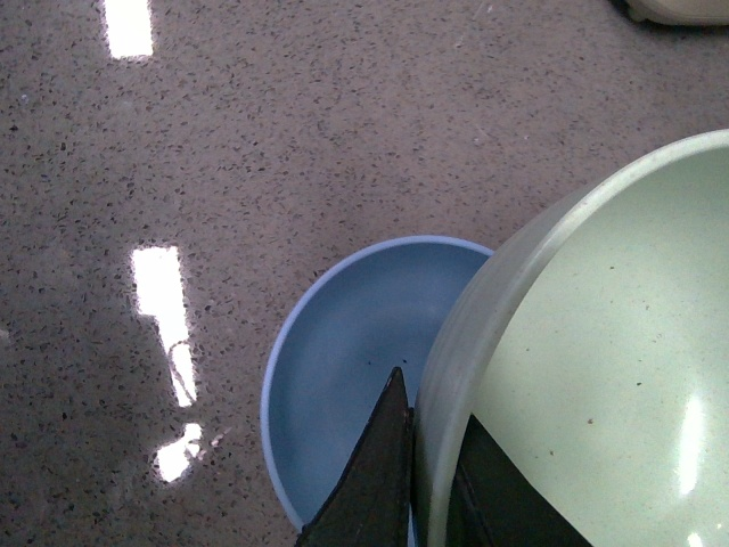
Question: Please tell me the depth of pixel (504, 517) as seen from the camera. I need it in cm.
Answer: 6.2 centimeters, roughly.

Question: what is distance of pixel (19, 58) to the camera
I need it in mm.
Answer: Close to 205 millimeters.

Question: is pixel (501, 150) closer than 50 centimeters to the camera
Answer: Yes

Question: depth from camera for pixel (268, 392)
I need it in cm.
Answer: Roughly 15.4 centimeters from the viewpoint.

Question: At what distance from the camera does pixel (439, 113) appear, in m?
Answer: Roughly 0.244 meters from the viewpoint.

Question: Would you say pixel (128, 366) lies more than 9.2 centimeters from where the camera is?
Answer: Yes

